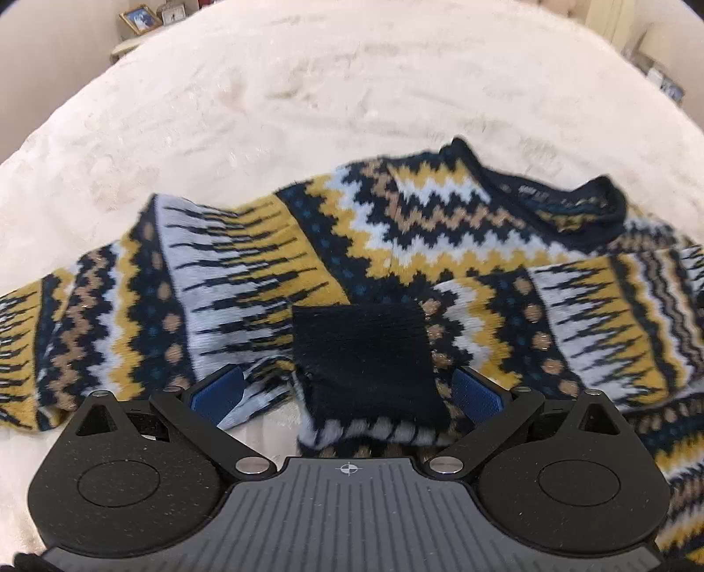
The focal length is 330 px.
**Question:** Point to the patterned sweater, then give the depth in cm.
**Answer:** (x=396, y=246), 18.4 centimeters

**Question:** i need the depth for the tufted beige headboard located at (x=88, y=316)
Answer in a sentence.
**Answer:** I can't find the tufted beige headboard in this picture.

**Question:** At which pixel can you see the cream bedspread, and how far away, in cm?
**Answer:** (x=307, y=110), 27.2 centimeters

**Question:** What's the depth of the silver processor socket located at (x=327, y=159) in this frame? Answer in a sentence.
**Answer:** I don't see a silver processor socket.

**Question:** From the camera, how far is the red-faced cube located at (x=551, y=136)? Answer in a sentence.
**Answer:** I'd need a view that shows the red-faced cube, and this one doesn't.

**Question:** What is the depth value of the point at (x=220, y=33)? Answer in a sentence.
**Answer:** I'd say 43.2 centimeters.

